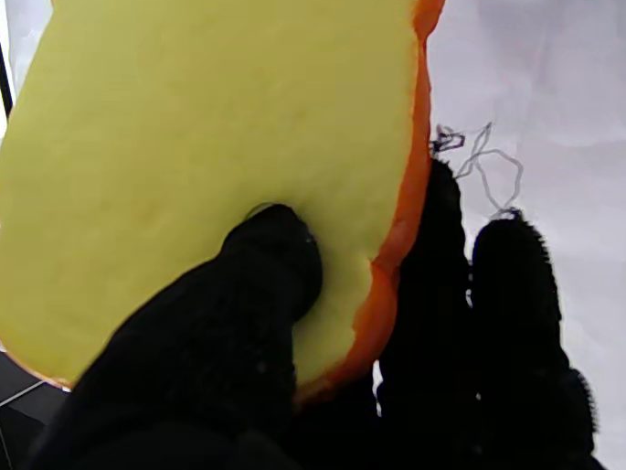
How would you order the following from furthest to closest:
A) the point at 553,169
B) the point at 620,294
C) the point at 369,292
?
the point at 553,169 > the point at 620,294 > the point at 369,292

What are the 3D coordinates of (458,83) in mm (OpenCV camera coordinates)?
(217, -225, 735)

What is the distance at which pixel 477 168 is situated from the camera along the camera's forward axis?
0.715m

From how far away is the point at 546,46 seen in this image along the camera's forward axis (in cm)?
66.3

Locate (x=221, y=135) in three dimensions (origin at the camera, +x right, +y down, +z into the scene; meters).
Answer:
(-0.021, -0.023, 0.116)

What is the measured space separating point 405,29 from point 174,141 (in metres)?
0.059

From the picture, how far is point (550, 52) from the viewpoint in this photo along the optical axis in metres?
0.660

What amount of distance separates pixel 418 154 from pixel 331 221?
23 millimetres

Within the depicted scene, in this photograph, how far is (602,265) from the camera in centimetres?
61.4

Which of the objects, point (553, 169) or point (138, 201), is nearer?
point (138, 201)

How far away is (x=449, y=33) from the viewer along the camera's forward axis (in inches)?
29.15

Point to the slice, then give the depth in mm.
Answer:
(206, 113), 118 mm

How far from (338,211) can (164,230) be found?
0.132ft

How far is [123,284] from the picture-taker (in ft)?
0.373

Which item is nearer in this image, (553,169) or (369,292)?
(369,292)

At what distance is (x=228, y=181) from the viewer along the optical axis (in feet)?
0.372

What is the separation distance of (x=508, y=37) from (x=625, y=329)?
41.9cm

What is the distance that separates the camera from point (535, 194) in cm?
66.4
